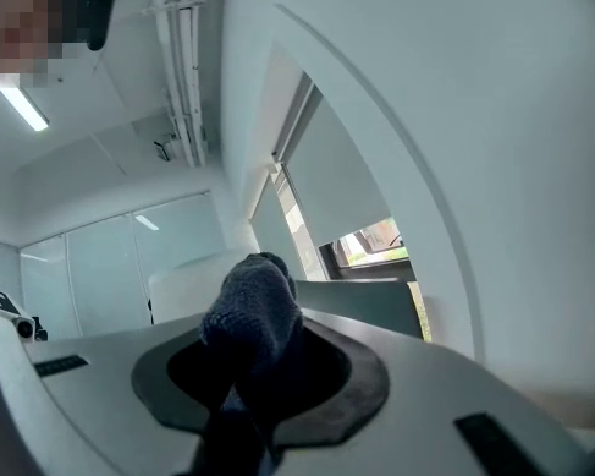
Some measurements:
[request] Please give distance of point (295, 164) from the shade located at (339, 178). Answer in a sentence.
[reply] distance from point (295, 164) to the shade located at (339, 178) is roughly 40.7 cm
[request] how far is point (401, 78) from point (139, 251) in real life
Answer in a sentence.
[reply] Going straight from point (139, 251) to point (401, 78) covers 316.2 cm.
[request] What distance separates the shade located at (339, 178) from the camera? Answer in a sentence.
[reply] From the lens, the shade located at (339, 178) is about 77.2 cm away.
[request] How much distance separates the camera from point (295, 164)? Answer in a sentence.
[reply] Point (295, 164) appears at a camera distance of 107.6 cm.
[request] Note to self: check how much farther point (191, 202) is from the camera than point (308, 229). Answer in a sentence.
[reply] Point (191, 202) sits deeper in the scene than point (308, 229), by 133.0 cm.
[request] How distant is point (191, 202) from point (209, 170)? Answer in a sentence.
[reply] Measured point to point, point (209, 170) and point (191, 202) are 63.7 cm apart.
